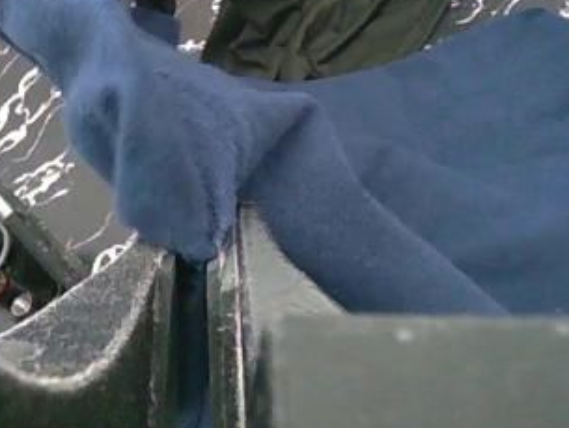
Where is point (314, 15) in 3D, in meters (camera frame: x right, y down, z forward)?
(0.026, -0.172, 0.628)

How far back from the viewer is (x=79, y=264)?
638 mm

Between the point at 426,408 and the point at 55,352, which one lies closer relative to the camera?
the point at 426,408

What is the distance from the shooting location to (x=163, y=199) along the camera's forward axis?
12.1 cm

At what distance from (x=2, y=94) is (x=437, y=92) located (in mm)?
501

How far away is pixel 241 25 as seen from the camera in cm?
65.9

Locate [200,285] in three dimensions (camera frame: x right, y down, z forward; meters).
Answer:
(-0.014, 0.012, 0.124)

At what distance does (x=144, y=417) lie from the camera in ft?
0.295

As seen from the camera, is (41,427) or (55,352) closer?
(41,427)

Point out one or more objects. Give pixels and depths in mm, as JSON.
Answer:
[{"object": "navy cloth", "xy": [187, 159], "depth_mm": 124}]

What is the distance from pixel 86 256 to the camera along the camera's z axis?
63.9 centimetres

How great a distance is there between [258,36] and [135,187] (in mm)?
542

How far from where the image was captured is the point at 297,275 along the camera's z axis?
0.102 meters

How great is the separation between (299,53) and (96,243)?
9.58 inches

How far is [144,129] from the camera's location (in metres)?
0.123

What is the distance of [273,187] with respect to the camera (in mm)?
153

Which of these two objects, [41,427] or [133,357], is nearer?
[41,427]

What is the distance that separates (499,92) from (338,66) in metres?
0.154
